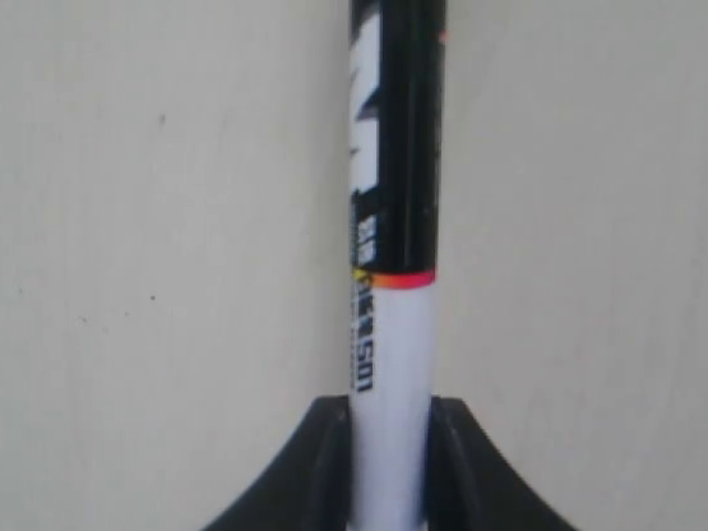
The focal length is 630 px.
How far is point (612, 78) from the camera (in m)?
0.109
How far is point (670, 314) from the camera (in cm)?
11.9
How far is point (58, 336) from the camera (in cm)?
18.1
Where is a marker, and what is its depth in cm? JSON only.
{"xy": [397, 35], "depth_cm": 8.8}
